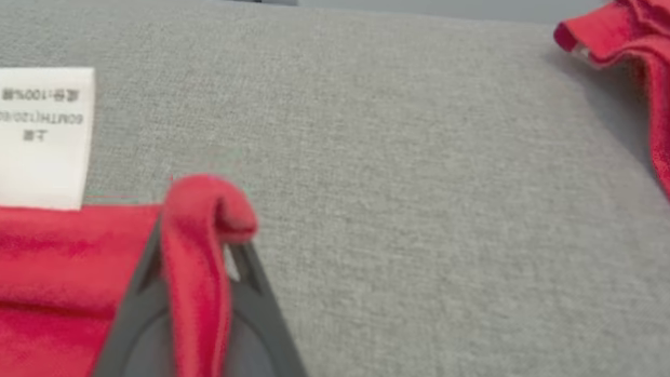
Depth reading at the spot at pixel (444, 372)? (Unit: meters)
0.149m
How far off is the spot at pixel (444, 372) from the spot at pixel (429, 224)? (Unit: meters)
0.052m
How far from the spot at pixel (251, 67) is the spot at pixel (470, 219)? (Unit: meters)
0.121m
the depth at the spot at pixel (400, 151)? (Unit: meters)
0.213m
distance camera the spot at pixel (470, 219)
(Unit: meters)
0.191m
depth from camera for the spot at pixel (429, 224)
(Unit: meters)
0.186m
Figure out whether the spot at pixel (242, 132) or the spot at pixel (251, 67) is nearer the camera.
The spot at pixel (242, 132)
